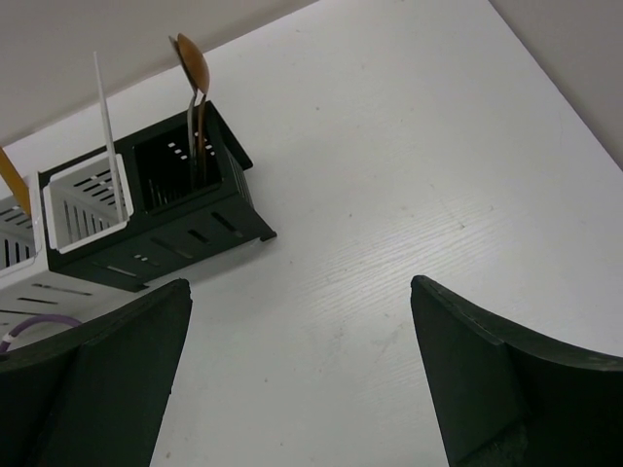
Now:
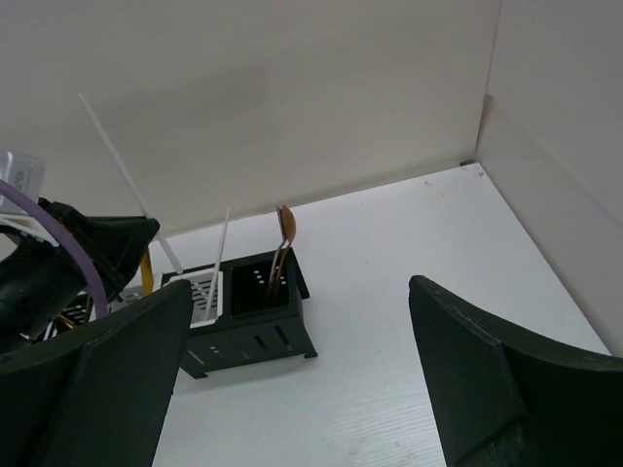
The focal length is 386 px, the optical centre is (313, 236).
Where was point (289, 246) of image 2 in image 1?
[205, 100]
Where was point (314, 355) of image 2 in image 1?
[273, 235]
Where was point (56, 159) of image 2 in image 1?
out of view
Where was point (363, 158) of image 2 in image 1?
out of view
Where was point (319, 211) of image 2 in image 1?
[243, 51]
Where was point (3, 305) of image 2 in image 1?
moved
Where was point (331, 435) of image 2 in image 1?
[310, 321]
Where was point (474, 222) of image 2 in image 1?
[445, 30]
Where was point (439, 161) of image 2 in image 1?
out of view
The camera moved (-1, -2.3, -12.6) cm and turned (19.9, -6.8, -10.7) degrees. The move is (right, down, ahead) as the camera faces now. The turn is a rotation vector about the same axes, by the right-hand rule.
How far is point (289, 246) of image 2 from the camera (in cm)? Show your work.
In image 1: (205, 100)
Lens distortion: small
Without the rotation = (205, 100) rotated by (-19.9, 6.8, 10.7) degrees = (271, 228)
Shift in x = 271 - 289 = -18 px
Pixels from centre = 271 - 313 = -42 px
Depth = (focal length × move right - pixels from centre × move ahead) / shift = (386 × (-1) - (-42) × (-12.6)) / (-18) = (-386 - 529.2) / (-18) = -915.2 / (-18) = 50.8 cm
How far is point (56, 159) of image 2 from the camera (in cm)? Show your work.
In image 1: out of view, so can't triangulate
Estimated depth ≈ 60.1 cm
